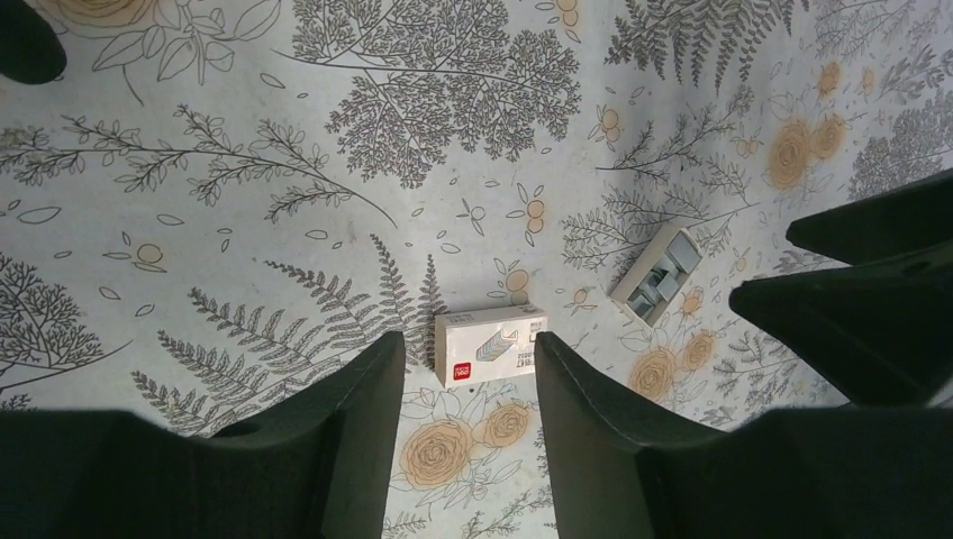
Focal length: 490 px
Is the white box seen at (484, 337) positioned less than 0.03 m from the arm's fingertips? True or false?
False
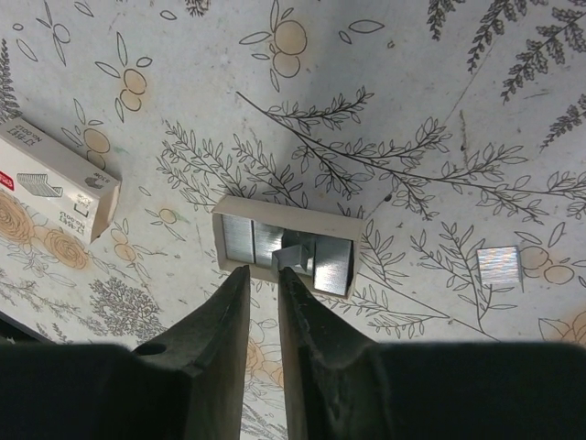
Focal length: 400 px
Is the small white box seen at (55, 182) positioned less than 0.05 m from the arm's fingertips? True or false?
False
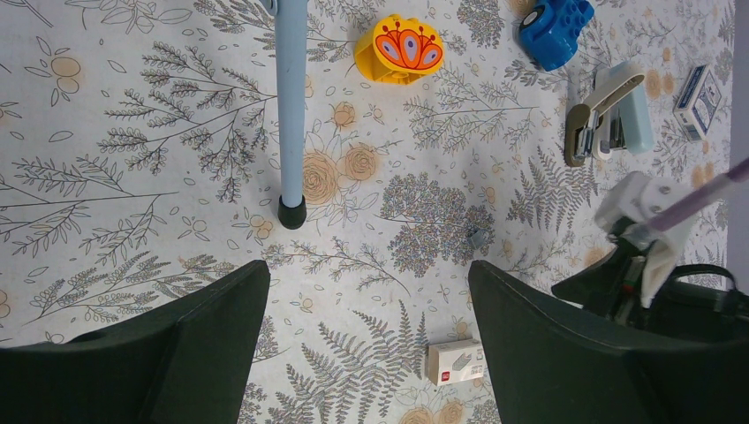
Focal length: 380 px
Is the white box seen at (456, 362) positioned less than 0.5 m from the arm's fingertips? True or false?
True
